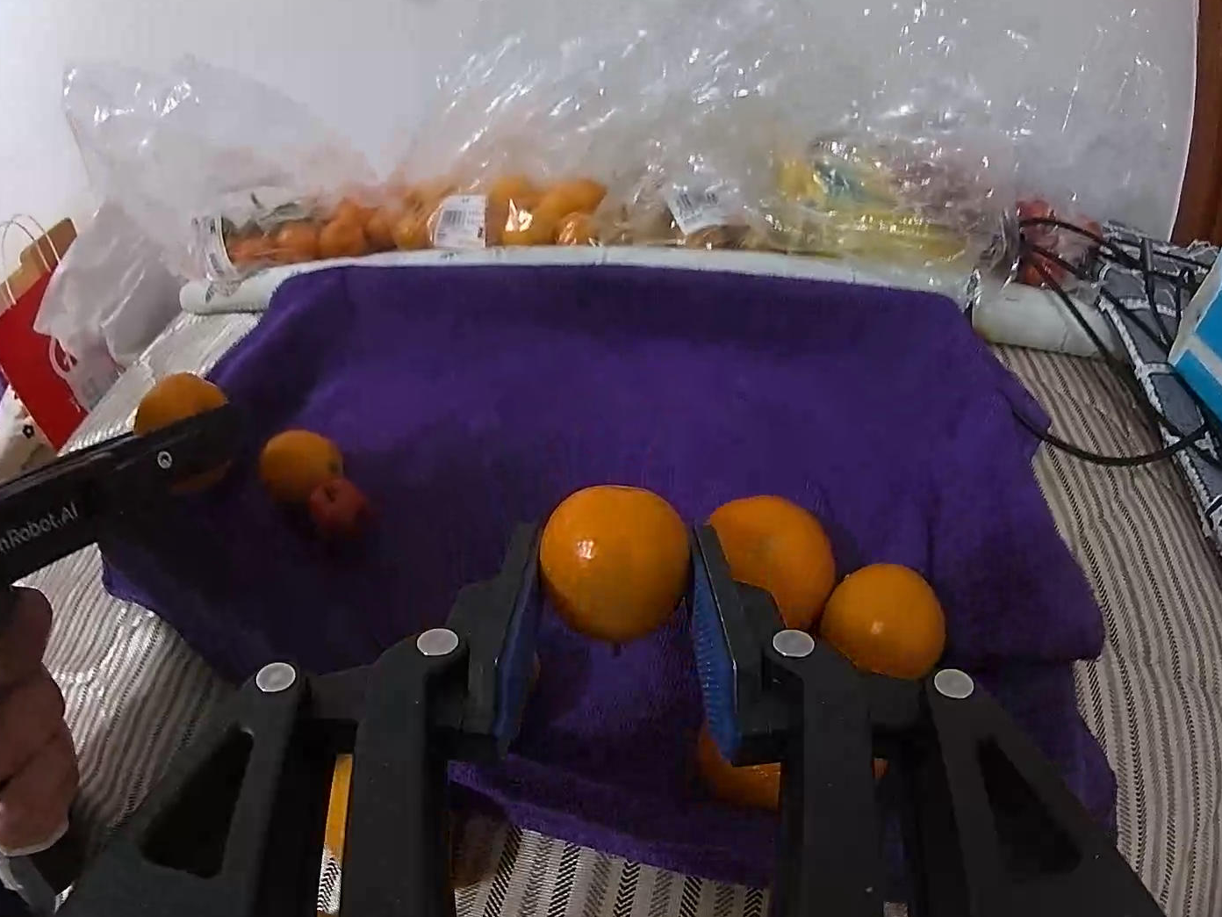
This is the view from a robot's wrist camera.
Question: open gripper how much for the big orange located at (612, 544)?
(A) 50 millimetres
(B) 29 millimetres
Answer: (B) 29 millimetres

